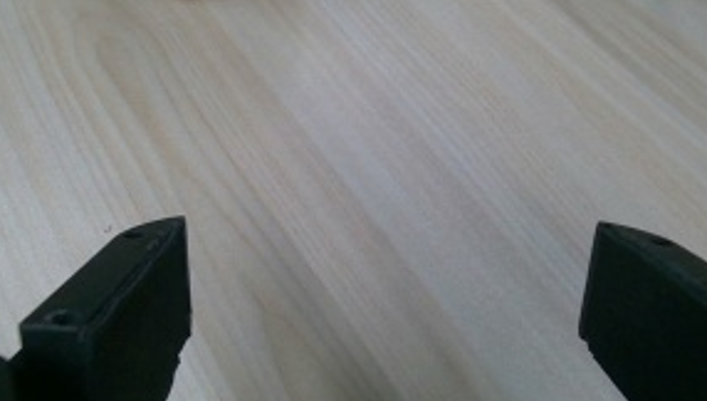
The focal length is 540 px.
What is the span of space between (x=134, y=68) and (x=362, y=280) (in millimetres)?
101

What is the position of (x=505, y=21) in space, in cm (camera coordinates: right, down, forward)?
(5.1, -6.0, 18.3)

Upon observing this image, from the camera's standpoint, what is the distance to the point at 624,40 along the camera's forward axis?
0.180 metres

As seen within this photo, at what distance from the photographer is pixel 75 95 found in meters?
0.169

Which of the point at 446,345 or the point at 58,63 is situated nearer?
the point at 446,345

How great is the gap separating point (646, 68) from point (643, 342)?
0.126 meters

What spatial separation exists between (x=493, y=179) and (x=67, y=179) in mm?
127

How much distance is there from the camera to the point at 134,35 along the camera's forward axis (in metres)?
0.178

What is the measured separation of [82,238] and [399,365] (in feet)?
0.316

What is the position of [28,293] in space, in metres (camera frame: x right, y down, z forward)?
(-0.091, 0.026, 0.146)

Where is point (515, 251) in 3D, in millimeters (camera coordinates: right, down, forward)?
(46, 14, 153)

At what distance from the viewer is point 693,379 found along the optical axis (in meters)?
0.072

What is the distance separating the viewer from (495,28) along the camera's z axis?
0.181 m

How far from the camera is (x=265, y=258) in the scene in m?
0.151

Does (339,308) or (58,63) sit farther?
(58,63)

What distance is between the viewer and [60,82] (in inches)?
6.70

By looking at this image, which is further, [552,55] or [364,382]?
[552,55]

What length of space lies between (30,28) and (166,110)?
0.195ft

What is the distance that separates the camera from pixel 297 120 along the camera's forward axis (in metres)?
0.167

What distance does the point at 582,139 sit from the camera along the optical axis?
166 millimetres

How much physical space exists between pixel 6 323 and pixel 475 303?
5.07 inches
